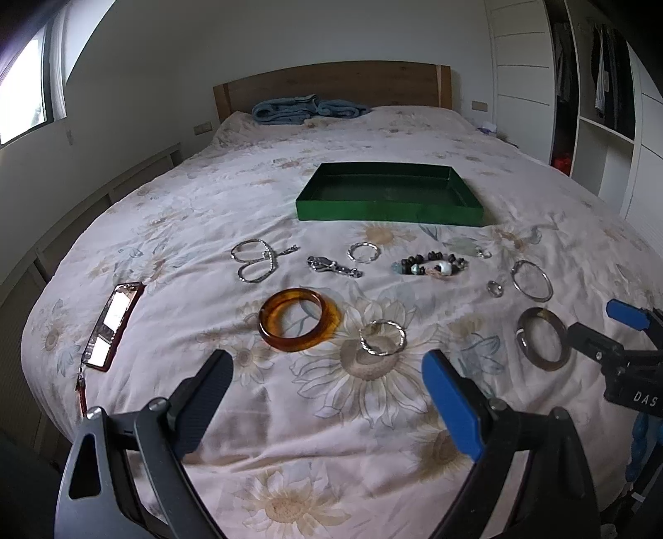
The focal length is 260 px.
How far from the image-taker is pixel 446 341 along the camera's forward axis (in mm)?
202

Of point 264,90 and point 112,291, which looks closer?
point 112,291

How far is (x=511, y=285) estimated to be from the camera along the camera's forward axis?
0.815 feet

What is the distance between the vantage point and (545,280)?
24.7 cm

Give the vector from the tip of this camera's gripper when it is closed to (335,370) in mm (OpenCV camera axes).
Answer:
(6, 41, 74)

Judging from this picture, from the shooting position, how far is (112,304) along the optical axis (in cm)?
30.5

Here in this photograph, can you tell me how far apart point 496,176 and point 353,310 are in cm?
57.1

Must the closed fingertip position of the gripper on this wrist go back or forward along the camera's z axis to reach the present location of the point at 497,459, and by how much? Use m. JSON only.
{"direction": "back", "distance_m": 0.089}

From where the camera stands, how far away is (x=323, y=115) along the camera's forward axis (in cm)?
137.8

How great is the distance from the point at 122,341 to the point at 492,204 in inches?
25.73

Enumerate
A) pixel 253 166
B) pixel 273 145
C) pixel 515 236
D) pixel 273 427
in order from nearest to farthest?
pixel 273 427
pixel 515 236
pixel 253 166
pixel 273 145

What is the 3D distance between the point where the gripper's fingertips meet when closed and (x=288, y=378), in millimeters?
97

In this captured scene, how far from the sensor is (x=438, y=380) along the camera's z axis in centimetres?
9.2

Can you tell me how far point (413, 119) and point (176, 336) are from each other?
1.60 metres

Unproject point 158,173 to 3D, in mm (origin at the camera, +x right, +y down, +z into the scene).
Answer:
(-1311, -814, 1520)

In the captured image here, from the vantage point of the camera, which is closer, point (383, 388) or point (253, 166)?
point (383, 388)

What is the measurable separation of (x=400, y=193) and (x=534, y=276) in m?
0.29

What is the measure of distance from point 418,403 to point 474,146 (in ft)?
3.40

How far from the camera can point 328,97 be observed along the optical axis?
1.53m

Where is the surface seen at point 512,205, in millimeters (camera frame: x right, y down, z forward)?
(367, -147, 394)

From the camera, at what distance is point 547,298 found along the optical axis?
0.746 feet

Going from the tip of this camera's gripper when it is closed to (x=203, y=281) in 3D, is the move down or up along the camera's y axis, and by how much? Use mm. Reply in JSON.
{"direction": "up", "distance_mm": 32}

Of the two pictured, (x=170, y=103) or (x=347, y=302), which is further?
(x=170, y=103)

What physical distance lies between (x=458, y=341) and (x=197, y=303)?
29.2 cm

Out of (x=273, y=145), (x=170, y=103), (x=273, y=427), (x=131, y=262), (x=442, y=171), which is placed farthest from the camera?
(x=170, y=103)

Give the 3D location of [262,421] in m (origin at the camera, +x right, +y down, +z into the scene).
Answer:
(-0.054, 0.116, 0.180)

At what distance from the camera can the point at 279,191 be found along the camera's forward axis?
0.52 m
